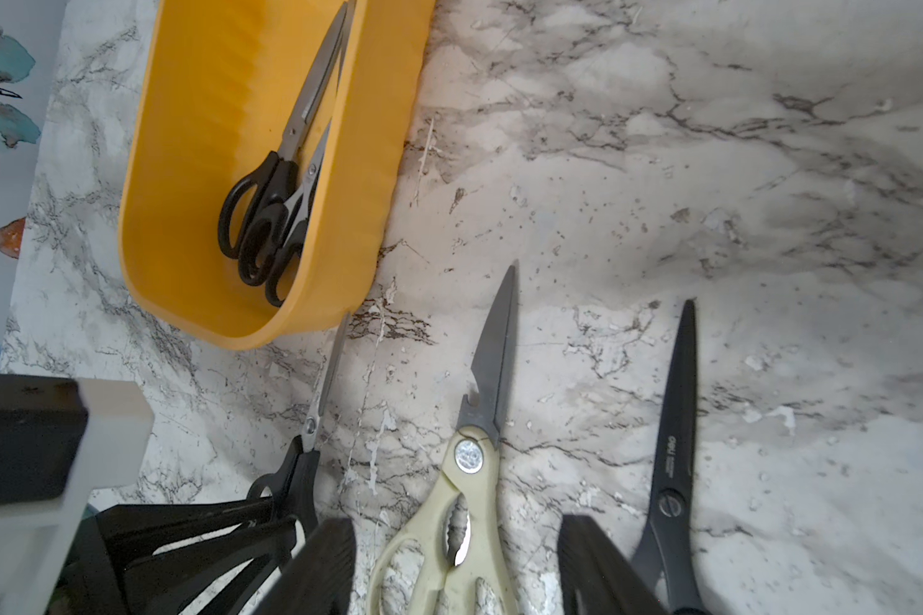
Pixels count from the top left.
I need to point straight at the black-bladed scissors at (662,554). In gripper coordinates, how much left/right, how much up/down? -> 8.5 cm to the right, then 6.7 cm down
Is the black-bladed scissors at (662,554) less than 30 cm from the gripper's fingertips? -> yes
